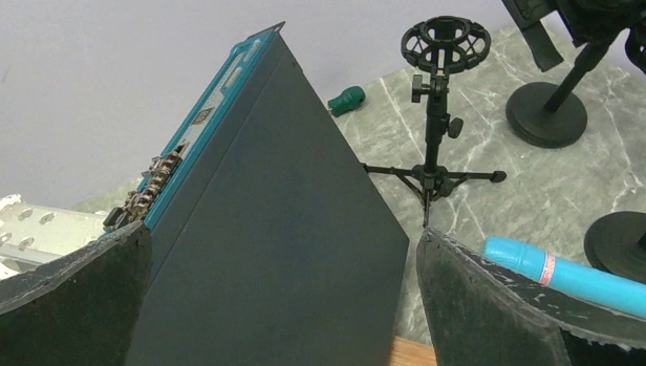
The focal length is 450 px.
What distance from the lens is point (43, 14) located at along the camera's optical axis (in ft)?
1.62

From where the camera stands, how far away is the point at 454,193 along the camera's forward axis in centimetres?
60.6

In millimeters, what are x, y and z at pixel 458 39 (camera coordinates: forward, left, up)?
(490, -145, 154)

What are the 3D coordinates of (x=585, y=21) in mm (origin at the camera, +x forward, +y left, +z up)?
(450, -256, 158)

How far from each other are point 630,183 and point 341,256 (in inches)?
16.87

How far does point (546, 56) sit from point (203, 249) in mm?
415

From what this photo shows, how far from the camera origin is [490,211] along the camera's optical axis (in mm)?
582

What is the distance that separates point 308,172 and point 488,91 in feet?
1.57

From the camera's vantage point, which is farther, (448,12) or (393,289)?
(448,12)

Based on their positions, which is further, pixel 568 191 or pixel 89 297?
pixel 568 191

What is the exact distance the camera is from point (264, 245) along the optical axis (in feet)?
1.03

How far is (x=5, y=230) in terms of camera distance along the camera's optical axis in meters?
0.28

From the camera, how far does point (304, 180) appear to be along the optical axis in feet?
1.20

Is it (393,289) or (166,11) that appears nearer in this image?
(393,289)

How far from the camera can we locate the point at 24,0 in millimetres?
478

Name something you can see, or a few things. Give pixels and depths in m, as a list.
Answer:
- dark board (267,272): 0.310 m

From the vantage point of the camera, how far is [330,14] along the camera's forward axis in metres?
0.67

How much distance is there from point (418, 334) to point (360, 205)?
0.16 m
